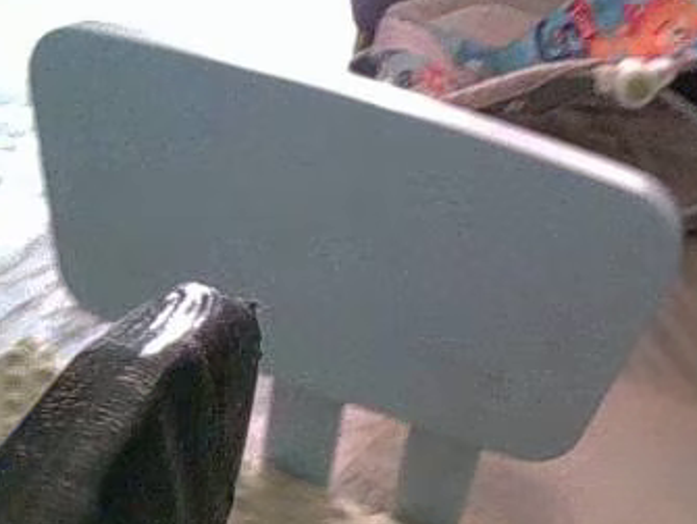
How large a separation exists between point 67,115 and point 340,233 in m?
0.164

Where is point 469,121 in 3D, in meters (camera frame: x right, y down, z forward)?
(0.062, -0.071, 0.425)

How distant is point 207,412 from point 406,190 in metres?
0.360

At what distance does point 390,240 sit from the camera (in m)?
0.455

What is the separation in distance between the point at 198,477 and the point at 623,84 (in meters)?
1.244

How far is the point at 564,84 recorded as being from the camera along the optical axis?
1.281m

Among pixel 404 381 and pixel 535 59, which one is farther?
pixel 535 59

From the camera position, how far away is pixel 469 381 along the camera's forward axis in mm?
478

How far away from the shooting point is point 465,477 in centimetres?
51.6

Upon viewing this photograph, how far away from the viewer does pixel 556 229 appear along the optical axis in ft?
1.376

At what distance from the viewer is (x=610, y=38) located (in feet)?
4.734

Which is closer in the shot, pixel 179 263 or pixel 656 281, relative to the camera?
pixel 656 281

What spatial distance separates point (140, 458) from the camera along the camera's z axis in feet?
0.232

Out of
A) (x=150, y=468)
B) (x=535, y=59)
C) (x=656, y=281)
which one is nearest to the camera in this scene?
(x=150, y=468)

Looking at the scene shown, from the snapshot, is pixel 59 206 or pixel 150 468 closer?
pixel 150 468

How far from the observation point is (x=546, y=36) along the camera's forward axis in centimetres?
149.0

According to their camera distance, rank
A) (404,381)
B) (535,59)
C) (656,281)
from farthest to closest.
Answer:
(535,59)
(404,381)
(656,281)

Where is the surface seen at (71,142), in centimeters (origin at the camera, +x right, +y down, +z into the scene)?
(-15.0, -6.6, 49.8)

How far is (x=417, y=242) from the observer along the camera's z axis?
0.449 metres

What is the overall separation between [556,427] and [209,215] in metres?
0.229

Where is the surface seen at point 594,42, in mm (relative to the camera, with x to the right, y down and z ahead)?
(435, -388, 1452)

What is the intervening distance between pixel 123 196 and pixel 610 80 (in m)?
0.924
